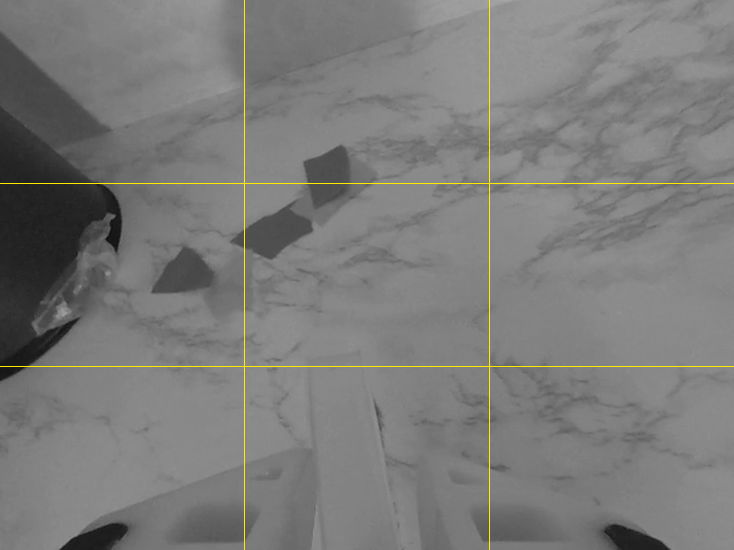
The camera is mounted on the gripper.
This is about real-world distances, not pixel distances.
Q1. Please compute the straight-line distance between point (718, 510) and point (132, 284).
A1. about 425 mm

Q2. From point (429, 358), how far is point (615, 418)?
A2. about 103 mm

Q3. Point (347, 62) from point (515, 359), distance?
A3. about 340 mm

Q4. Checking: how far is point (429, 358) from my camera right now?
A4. about 296 mm

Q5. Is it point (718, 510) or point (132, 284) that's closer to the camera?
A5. point (718, 510)

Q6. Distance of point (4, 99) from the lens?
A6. about 540 mm

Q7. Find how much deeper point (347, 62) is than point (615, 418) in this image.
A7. about 235 mm

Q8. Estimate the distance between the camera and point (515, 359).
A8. about 277 mm

